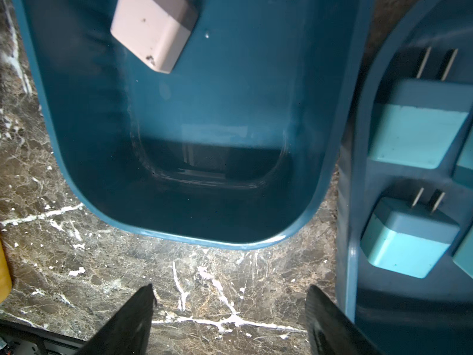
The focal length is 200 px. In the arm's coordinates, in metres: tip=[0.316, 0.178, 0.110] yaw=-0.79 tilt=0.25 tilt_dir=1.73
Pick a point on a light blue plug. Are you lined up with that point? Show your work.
Light blue plug: at (417, 123)
Going straight down, the gripper lands at: (248, 205)
Gap right in the image ≈ 0.098 m
Gap up in the image ≈ 0.072 m
Image right, in the arm's axes = (cos(yaw), sin(yaw)) = (cos(-0.79), sin(-0.79)) = (0.704, -0.710)
Image up, in the arm's axes = (-sin(yaw), cos(yaw)) = (0.710, 0.704)
Move = gap right × image right + gap up × image up = 0.098 × (0.704, -0.710) + 0.072 × (0.710, 0.704) = (0.120, -0.019) m
Goal = tip + move = (0.316, 0.178) + (0.120, -0.019) = (0.436, 0.159) m
Distance to move = √(0.120² + (-0.019)²) = 0.121 m
Lined up (within 0.02 m)? 0.121 ≥ 0.02, so no
